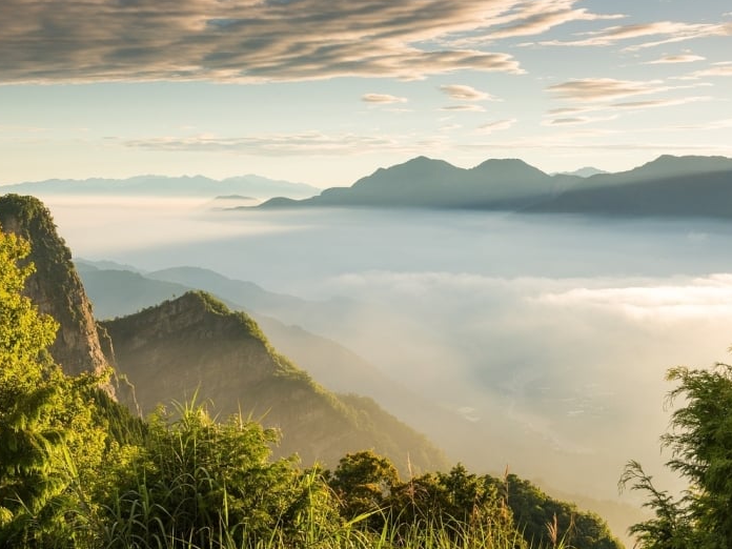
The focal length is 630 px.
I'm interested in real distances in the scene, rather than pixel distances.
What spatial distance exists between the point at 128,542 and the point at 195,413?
1.52 metres

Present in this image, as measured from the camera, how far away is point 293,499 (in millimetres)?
6443

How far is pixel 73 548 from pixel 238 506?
5.19 ft

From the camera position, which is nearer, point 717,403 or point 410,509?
point 717,403

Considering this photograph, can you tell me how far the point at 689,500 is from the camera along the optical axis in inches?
615

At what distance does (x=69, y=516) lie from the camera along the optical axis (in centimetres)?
774

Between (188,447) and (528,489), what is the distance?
5153cm

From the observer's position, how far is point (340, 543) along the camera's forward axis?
6143 mm

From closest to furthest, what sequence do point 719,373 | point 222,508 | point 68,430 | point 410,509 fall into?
point 222,508
point 68,430
point 719,373
point 410,509

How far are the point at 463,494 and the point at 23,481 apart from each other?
75.9ft

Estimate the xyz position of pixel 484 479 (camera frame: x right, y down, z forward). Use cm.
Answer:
(725, 1253, 3865)

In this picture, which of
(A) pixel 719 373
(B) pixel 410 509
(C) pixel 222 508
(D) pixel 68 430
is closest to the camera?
(C) pixel 222 508

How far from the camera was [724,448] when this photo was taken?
44.4 ft

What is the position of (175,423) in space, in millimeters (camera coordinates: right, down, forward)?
(-2067, 1612, 6873)

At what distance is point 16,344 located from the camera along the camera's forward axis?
1419 centimetres

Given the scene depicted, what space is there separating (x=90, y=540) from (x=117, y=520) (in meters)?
0.31

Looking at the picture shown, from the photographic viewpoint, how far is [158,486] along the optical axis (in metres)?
6.25

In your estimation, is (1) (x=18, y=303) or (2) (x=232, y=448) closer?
(2) (x=232, y=448)

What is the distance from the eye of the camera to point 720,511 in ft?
45.0

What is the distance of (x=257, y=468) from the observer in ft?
21.3

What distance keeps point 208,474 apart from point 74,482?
1879 mm

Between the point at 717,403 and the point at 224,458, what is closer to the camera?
the point at 224,458

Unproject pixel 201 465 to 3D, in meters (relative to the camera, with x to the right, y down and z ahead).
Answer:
(-1.66, 1.92, 6.38)
